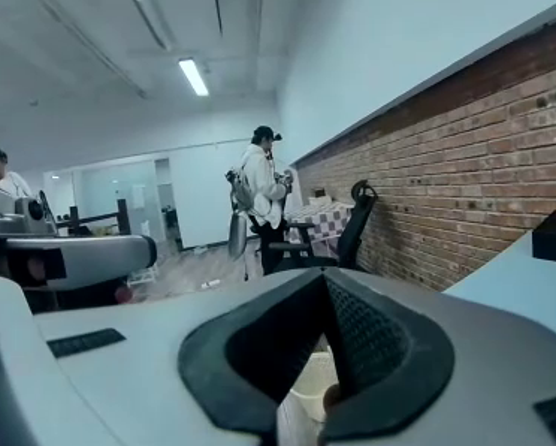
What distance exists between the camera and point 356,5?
902 mm

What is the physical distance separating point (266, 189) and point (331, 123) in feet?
2.713

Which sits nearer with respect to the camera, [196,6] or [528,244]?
[528,244]

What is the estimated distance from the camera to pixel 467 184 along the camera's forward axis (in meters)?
0.779

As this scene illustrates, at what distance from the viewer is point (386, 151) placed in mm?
1341

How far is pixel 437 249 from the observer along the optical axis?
109.9cm

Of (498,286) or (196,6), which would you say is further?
(196,6)

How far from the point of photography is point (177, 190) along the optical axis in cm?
459.6

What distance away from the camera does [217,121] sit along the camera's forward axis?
4383 mm

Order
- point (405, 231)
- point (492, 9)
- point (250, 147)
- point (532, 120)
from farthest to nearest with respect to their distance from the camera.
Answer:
point (250, 147), point (405, 231), point (532, 120), point (492, 9)

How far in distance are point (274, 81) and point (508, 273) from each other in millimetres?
4584

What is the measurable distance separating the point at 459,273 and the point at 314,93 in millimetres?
2051

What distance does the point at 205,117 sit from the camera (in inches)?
171.00

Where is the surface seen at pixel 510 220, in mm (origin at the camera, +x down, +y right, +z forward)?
(56, 875, 607)

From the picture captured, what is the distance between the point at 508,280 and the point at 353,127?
145.8 cm

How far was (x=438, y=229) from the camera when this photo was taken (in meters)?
1.048

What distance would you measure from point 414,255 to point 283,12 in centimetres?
290.4

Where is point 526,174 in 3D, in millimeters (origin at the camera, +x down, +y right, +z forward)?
(-106, 851, 486)

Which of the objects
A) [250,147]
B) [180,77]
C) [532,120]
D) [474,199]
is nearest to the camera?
[532,120]

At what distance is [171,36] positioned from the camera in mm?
1853

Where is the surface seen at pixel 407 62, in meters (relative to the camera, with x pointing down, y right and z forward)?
(-0.710, 0.573, 0.732)

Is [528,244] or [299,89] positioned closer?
[528,244]

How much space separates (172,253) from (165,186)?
54.78 inches
